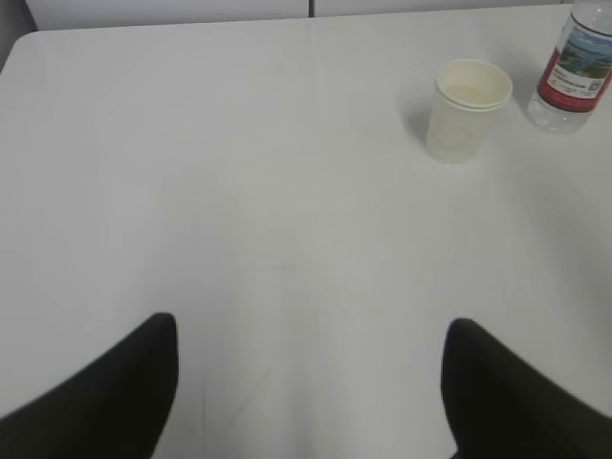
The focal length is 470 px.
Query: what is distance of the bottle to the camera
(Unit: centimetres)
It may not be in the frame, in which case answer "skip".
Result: 48.6 centimetres.
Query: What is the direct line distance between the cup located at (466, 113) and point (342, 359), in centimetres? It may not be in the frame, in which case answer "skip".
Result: 25.4 centimetres.
